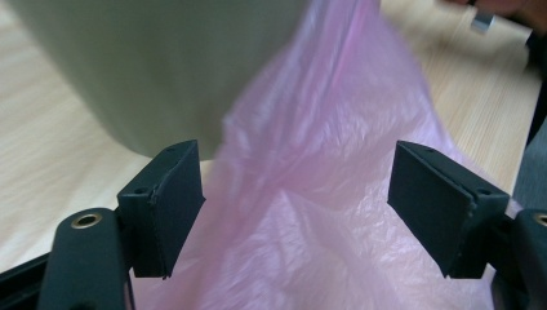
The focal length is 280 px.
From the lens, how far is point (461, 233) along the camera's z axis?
0.069m

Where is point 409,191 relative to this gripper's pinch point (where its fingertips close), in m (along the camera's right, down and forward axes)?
(0.035, 0.006, -0.021)

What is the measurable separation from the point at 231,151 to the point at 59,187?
0.116 meters

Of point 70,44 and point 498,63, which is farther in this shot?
point 498,63

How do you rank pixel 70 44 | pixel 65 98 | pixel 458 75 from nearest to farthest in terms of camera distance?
pixel 70 44 → pixel 65 98 → pixel 458 75

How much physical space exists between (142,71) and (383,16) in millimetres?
320

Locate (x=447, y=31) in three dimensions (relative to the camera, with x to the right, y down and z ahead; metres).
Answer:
(0.215, -0.151, 0.340)

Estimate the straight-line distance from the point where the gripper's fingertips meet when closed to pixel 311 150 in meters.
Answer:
0.109

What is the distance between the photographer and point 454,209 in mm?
71

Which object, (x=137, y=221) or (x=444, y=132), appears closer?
(x=137, y=221)

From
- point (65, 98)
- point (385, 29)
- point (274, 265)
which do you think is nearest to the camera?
point (274, 265)

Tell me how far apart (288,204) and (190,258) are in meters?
0.071

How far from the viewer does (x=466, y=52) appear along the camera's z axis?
317mm

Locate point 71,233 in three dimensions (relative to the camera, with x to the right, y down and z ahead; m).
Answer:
(-0.046, 0.018, 0.063)

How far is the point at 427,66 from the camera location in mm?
295

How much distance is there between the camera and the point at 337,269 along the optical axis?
0.170 m

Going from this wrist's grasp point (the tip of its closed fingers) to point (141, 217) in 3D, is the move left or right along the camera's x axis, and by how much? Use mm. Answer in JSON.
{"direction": "left", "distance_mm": 44}

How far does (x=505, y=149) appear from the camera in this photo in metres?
0.235

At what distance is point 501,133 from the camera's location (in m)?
0.246

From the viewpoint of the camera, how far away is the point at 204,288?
15.9cm

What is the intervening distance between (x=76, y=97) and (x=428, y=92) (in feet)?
1.038

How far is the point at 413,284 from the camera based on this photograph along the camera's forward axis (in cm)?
16.7

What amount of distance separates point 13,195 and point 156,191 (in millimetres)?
174

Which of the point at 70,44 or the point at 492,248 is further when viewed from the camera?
the point at 70,44

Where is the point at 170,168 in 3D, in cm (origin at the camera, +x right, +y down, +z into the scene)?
(-3.0, 0.4, 8.2)

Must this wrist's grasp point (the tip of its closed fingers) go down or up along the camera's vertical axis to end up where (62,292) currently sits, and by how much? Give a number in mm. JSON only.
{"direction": "down", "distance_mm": 17}

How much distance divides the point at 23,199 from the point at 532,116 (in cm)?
41.8
